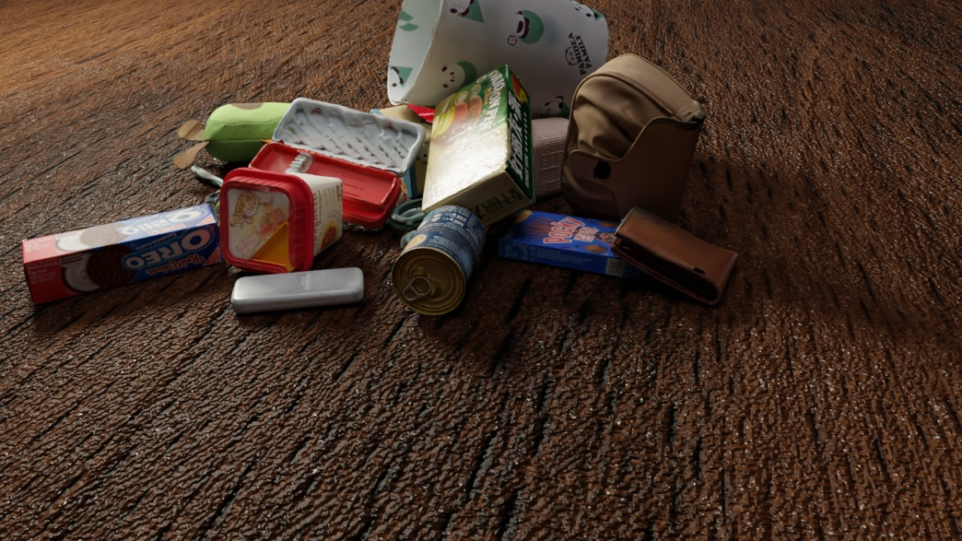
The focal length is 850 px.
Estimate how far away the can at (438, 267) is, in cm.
87.4
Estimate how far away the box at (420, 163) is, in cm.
117.3
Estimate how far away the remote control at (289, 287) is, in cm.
88.0
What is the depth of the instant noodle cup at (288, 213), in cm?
95.9
